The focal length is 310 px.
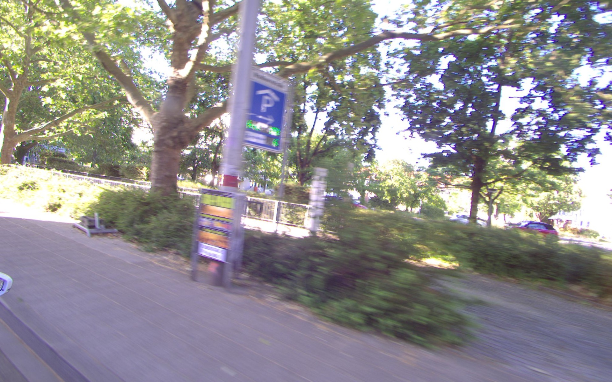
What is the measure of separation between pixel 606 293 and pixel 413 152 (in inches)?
357

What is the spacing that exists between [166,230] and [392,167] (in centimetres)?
5524

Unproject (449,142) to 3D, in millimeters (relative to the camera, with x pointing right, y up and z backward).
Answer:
(5664, 2182, -12496)

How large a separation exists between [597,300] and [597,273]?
70 centimetres

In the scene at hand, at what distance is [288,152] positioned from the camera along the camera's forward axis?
7.73m

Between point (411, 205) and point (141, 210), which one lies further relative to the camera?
point (411, 205)

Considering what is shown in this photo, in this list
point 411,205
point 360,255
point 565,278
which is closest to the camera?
point 360,255

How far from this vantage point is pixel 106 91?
20.0 meters

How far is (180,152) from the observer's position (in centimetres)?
761

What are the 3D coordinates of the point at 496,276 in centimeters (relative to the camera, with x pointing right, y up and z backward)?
(482, -188, -802)

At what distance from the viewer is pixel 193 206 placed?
6.80 m

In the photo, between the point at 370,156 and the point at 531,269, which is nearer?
the point at 531,269

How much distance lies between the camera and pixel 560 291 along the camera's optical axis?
276 inches

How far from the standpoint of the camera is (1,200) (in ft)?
34.1

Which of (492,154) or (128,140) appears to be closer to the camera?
(492,154)

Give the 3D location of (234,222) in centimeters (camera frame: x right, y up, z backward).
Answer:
(-94, -28, -403)

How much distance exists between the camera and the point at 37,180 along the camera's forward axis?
35.7 feet

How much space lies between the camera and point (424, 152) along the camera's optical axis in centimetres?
1436

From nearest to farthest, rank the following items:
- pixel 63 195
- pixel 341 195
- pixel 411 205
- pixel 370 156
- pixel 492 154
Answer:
pixel 341 195 → pixel 63 195 → pixel 492 154 → pixel 370 156 → pixel 411 205

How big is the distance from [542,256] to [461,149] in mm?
6779

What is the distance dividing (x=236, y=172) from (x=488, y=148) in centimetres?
1224

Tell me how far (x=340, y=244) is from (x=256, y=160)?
42279mm

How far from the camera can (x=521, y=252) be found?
25.4ft
